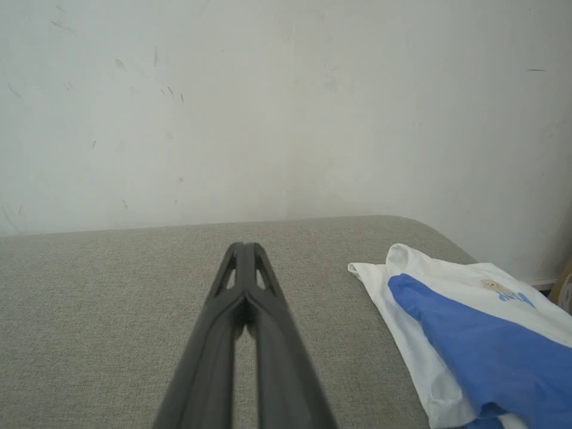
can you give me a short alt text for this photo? gripper over a grey surface with crumpled fabric
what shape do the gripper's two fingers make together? a narrow upside-down v
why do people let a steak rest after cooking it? resting helps the meat hold on to its juices, so less runs out when you cut it.
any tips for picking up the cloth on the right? pinch a raised fold or a loose edge and lift slowly so it doesn't slip out of the grip.
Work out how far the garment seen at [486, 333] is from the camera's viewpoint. 23.5 cm
